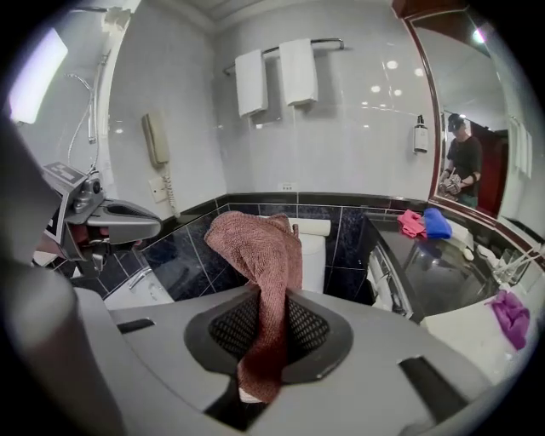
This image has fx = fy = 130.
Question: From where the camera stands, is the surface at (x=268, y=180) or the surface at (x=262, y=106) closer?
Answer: surface at (x=262, y=106)

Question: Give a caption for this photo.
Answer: A robot gripper holds a cloth in a tiled bathroom.

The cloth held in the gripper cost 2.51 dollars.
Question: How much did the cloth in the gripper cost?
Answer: The cloth in the gripper cost 2.51 dollars.

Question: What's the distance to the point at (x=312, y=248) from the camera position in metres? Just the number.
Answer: 0.554

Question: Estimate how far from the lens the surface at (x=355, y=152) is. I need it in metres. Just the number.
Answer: 0.471

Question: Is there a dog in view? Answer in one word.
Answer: No

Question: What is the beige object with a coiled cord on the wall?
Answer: It is a telephone handset.

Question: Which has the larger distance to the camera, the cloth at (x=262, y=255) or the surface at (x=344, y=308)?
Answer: cloth at (x=262, y=255)

